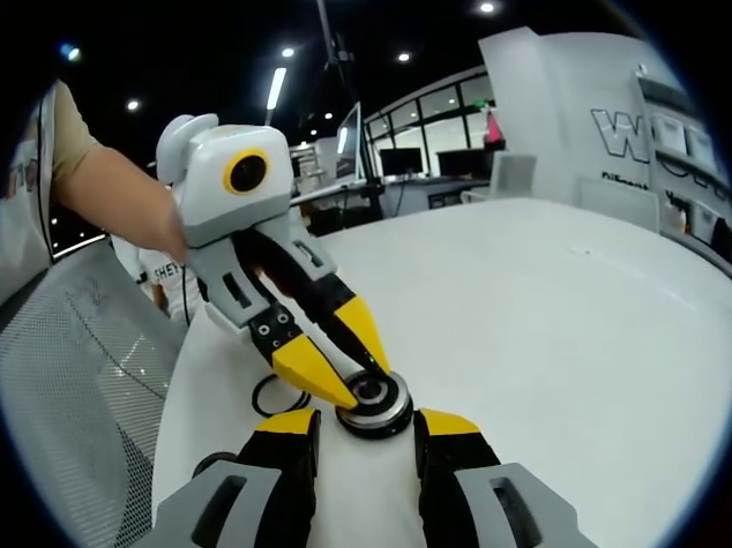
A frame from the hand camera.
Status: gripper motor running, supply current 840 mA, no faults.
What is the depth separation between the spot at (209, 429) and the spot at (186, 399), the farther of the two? Depth difference is 2.6 centimetres.
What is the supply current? The supply current is 840 mA.
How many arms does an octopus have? An octopus has eight arms.
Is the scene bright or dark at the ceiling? Dark
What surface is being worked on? The work is being done on a smooth white table.
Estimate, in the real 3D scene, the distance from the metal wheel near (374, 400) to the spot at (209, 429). About 12.3 centimetres.
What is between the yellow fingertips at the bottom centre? A round metal and black part
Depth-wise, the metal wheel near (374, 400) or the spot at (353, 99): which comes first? It looks like the metal wheel near (374, 400) is nearer.
